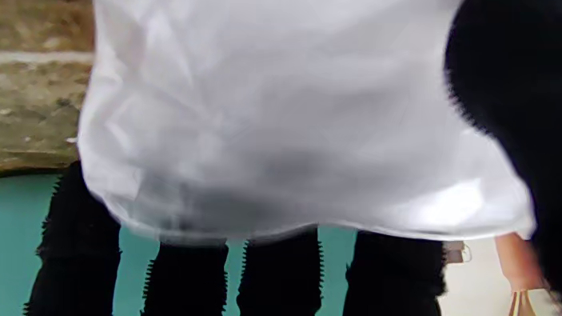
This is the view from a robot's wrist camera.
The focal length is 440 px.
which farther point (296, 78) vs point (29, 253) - point (29, 253)
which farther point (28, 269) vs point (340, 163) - point (28, 269)
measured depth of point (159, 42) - 0.083 m
